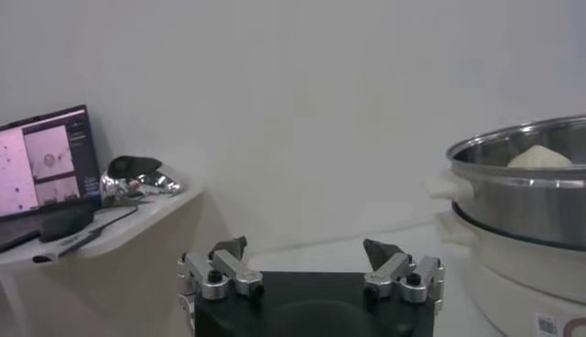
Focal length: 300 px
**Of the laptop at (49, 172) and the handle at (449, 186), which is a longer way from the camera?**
the laptop

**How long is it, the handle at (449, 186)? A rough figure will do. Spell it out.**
six centimetres

